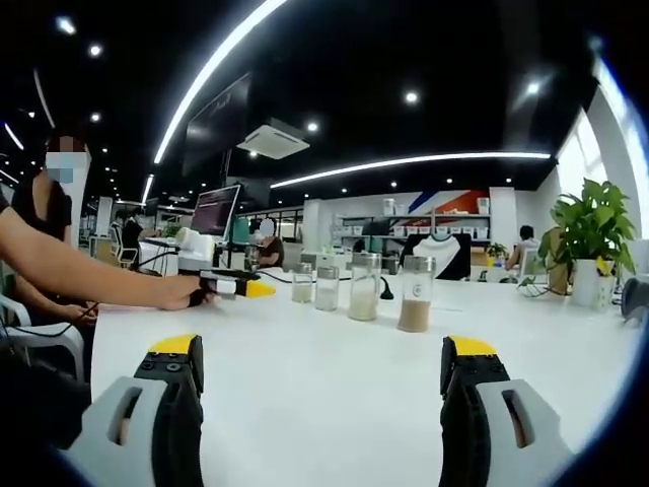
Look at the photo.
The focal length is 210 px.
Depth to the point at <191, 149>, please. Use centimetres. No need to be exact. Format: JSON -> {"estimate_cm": 89}
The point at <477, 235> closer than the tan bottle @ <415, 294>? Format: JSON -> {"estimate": false}
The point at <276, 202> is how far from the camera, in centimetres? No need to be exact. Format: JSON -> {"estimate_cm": 595}
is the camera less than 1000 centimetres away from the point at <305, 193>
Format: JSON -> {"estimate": true}
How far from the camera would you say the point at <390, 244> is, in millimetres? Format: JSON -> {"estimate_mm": 5359}
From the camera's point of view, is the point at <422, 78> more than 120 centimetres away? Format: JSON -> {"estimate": true}
